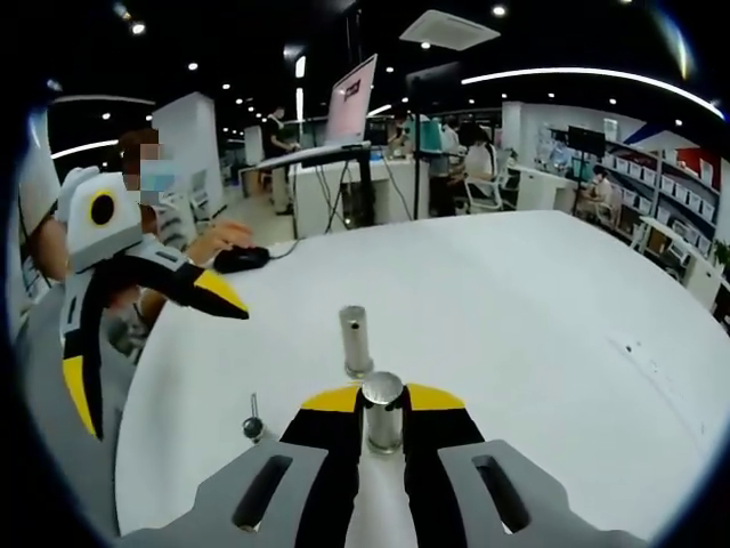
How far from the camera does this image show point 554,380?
166mm

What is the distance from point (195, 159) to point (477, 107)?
19.866ft

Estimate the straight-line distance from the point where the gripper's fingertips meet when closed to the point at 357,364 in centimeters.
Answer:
6.4

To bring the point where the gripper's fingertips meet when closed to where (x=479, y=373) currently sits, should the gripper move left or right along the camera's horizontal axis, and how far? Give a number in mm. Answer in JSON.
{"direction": "right", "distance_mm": 87}

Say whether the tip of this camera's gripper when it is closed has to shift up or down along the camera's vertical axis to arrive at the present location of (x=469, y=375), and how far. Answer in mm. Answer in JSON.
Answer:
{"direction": "down", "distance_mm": 23}

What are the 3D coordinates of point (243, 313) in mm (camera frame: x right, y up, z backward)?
(-90, -23, -145)

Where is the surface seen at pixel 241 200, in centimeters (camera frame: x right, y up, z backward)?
(-291.2, 169.0, -442.5)

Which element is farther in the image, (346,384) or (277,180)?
(277,180)

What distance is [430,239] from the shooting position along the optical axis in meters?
0.44

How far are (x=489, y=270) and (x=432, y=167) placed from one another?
1.86 meters

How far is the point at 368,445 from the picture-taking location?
0.451 ft

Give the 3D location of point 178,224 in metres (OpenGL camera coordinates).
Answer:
(-0.606, 0.167, -0.541)

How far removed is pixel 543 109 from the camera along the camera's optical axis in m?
3.40

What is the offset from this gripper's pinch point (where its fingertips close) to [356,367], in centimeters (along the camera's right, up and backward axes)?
(-2.0, -1.0, -6.3)

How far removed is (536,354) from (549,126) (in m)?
6.00

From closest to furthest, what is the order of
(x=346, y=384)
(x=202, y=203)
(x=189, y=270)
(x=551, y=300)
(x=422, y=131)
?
(x=189, y=270)
(x=346, y=384)
(x=551, y=300)
(x=422, y=131)
(x=202, y=203)

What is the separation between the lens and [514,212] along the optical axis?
625mm

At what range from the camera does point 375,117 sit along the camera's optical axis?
427.9cm

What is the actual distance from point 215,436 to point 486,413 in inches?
8.60

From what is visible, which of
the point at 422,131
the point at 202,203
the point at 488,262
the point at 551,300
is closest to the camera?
the point at 551,300

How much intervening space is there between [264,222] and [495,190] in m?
2.93

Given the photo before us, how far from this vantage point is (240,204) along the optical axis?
4.16 metres

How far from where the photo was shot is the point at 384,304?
0.921 ft

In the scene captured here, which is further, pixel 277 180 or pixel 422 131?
pixel 277 180

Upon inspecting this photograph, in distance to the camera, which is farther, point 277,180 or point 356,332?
point 277,180

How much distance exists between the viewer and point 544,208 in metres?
2.63

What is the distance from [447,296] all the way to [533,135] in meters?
6.11
